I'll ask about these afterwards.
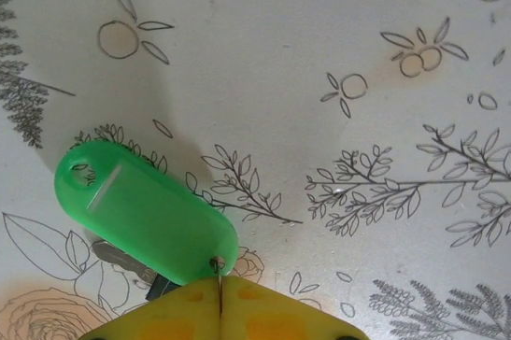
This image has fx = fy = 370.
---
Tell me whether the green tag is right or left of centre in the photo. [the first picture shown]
left
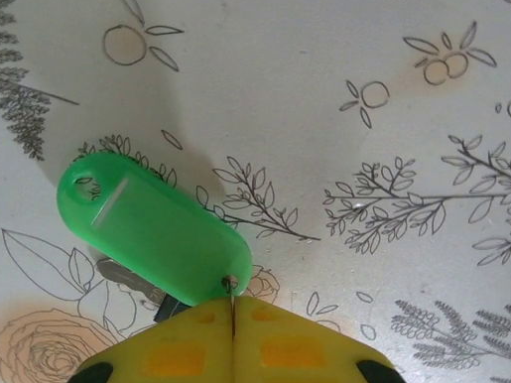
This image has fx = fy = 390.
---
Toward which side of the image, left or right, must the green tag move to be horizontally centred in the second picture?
right
